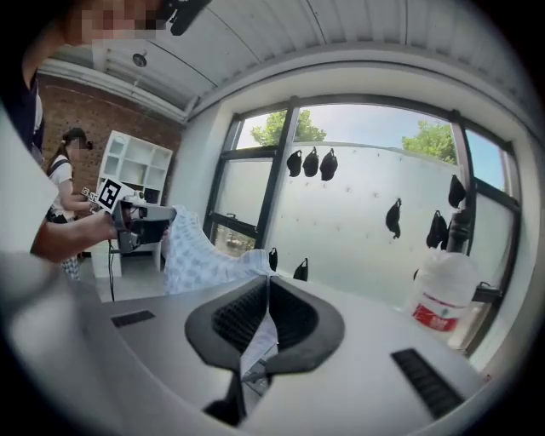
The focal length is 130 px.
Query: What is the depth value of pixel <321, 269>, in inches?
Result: 38 inches.
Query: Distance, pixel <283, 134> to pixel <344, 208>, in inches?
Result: 35 inches.
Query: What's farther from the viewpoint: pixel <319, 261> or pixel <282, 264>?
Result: Pixel <282, 264>.
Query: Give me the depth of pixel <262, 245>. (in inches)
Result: 46 inches.
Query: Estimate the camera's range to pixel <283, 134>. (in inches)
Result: 44 inches.
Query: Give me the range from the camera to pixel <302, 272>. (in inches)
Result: 39 inches.
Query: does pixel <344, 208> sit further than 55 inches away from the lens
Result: No.
